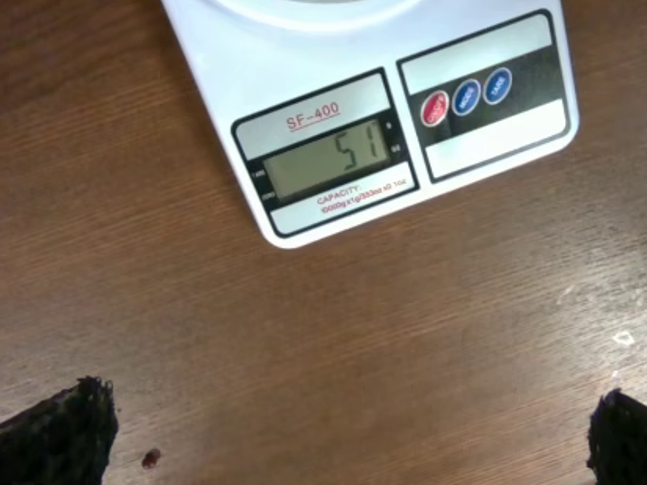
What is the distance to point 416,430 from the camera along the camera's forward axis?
27.7cm

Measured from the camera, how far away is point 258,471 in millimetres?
281

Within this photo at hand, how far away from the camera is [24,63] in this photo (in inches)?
8.98

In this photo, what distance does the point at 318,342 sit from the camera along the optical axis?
0.263m

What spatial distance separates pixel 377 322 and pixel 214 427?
0.103m

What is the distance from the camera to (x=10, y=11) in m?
0.223

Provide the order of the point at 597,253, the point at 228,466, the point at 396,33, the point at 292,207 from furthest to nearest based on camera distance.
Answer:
the point at 228,466
the point at 597,253
the point at 292,207
the point at 396,33

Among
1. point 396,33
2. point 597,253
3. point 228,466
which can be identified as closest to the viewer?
point 396,33

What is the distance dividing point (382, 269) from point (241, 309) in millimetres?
73

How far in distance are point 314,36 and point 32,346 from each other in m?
0.200

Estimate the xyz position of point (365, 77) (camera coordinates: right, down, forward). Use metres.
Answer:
(0.018, -0.068, 0.209)

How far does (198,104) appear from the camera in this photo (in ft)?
0.765

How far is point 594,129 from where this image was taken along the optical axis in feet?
0.782

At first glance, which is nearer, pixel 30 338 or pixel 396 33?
pixel 396 33

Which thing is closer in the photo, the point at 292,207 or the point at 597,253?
the point at 292,207

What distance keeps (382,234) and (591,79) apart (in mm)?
125

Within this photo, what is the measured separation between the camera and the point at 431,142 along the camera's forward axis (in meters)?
0.221

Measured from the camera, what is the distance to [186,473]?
280 millimetres

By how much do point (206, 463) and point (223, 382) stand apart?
0.162 ft

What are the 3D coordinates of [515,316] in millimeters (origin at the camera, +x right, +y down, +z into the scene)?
(101, 39, 261)

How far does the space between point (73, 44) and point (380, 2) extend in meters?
0.134

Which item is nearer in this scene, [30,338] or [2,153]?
[2,153]

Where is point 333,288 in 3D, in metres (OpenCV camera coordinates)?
(0.006, 0.023, 0.256)
